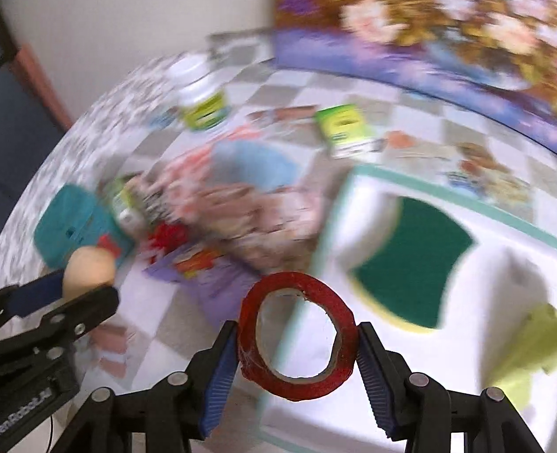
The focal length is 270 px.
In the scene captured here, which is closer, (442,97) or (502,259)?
(502,259)

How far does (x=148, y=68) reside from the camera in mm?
558

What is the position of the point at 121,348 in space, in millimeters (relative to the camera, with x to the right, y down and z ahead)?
(-155, 113, 211)

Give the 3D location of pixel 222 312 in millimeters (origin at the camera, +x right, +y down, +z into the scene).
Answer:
(-41, 61, 185)

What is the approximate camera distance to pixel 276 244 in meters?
0.211

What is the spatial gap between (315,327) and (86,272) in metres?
0.165

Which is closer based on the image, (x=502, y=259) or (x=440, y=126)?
(x=502, y=259)

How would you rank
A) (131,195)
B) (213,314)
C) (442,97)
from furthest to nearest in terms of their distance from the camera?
1. (442,97)
2. (131,195)
3. (213,314)

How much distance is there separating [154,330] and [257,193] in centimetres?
15.4

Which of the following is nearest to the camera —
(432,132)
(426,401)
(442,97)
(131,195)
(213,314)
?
(426,401)

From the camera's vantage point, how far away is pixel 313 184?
0.267 m

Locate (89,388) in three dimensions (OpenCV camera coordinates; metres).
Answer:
(-0.201, 0.158, 0.192)

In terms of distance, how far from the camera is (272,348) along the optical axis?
194 millimetres

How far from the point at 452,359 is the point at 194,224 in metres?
0.241

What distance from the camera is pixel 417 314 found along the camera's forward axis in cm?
15.9

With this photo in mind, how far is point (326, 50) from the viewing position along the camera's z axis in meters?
0.353

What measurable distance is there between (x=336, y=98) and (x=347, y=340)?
0.328m

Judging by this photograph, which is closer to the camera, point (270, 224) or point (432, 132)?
point (270, 224)

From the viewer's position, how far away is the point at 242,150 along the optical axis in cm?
22.7

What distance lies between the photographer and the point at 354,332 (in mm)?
104

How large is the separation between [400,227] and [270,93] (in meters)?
0.284

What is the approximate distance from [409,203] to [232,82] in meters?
0.357

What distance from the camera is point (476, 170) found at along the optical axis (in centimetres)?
24.5
